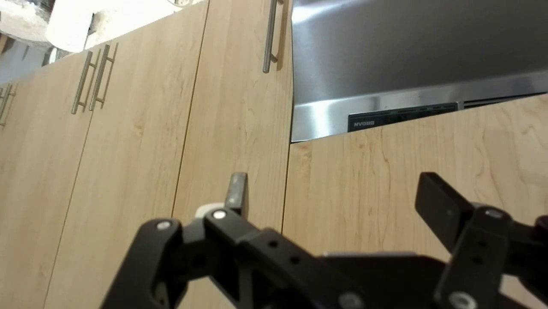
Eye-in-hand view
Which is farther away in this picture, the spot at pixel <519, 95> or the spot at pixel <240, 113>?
the spot at pixel <240, 113>
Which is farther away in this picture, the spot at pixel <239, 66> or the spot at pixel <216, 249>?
the spot at pixel <239, 66>
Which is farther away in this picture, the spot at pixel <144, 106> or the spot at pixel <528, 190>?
the spot at pixel <144, 106>
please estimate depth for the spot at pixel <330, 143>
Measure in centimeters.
48.7 centimetres
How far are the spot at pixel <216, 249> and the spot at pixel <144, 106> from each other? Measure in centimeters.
75.4 centimetres
